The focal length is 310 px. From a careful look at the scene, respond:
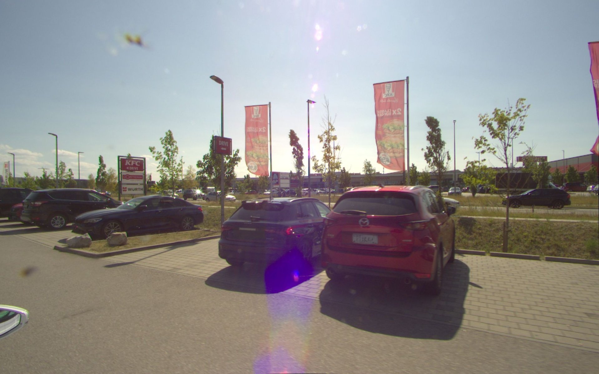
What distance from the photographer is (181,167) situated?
74.0 feet

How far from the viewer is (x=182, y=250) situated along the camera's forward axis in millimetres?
8304

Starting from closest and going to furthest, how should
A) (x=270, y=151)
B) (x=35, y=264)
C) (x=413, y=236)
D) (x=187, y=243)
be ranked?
(x=413, y=236) → (x=35, y=264) → (x=187, y=243) → (x=270, y=151)

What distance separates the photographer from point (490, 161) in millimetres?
11670

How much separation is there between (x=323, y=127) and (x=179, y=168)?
41.0ft

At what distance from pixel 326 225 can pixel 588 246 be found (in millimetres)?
12370

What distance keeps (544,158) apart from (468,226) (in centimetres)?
3393

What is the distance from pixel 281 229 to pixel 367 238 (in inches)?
67.9

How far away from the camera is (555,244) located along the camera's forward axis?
12152mm

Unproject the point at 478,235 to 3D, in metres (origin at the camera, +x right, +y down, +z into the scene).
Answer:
(8.07, 1.84, 13.86)

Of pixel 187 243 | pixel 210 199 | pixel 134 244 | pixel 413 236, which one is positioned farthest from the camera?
pixel 210 199

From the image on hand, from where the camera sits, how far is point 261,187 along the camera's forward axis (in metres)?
59.0

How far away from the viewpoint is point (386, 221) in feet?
14.0

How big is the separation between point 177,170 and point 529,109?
21.1m

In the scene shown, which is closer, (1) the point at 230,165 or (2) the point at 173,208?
(2) the point at 173,208

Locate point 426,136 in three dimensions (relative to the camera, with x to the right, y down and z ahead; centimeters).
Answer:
(839, -359, 2021)

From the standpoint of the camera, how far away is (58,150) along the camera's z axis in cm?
2569

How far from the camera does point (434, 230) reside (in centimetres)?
436

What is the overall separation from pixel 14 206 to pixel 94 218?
8240 millimetres

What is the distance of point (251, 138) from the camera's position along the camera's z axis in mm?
17526

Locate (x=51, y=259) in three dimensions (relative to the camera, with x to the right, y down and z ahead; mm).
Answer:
(-5767, 1491, 7112)

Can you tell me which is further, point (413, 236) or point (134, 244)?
point (134, 244)

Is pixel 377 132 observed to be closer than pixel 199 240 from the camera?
No
